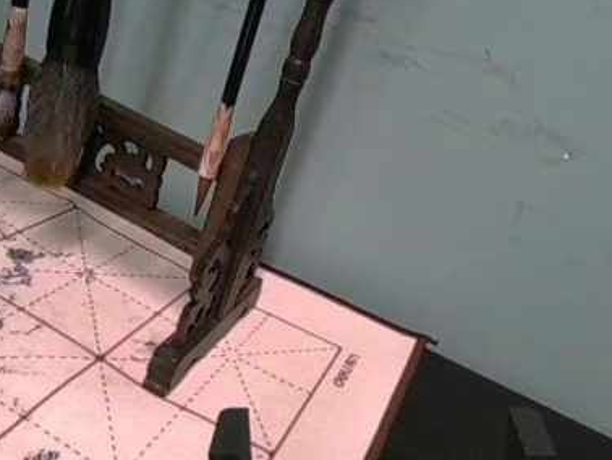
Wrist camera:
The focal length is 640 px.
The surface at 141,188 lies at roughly 347 millimetres from the camera.
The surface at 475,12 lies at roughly 356 millimetres from the camera.
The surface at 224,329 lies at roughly 361 millimetres from the camera.
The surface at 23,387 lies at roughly 295 millimetres from the camera.
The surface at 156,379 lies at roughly 317 millimetres from the camera.
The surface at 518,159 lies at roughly 374 millimetres from the camera.
